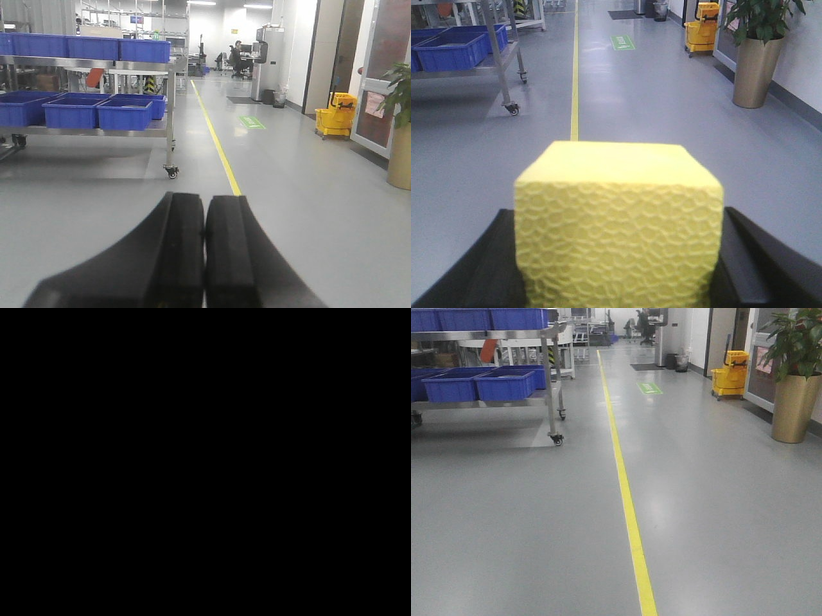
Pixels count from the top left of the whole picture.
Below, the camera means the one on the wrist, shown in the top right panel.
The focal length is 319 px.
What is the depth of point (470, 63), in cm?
224.1
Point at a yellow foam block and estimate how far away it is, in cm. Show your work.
Pixel: (617, 218)
Edges: (514, 224), (722, 224)
Size in the image = 722 − 514 = 208 px
Physical size ≈ 5.5 cm
Depth = focal length × physical size / size in the image = 319 × 5.5 / 208 = 8.4 cm
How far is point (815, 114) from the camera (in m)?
2.203
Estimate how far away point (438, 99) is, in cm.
278.9
